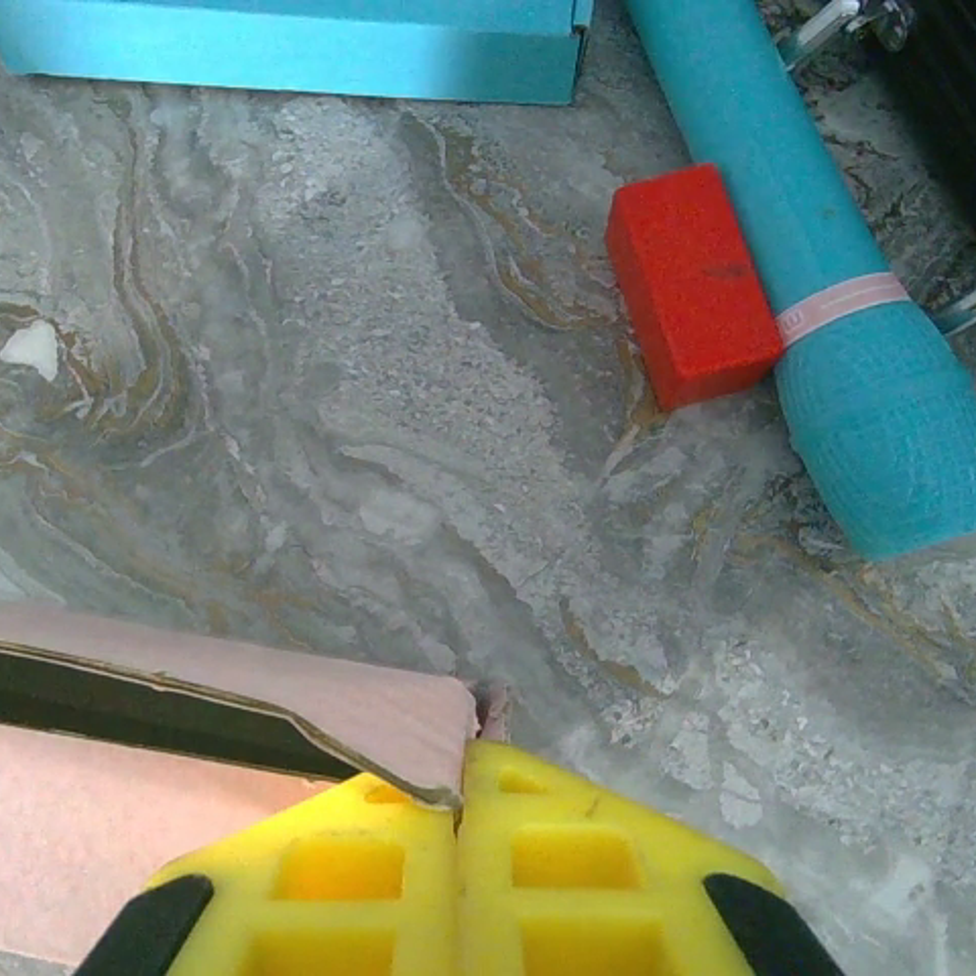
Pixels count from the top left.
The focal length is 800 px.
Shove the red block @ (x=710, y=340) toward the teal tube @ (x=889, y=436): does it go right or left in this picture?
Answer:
right
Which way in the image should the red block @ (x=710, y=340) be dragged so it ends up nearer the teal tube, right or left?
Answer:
right
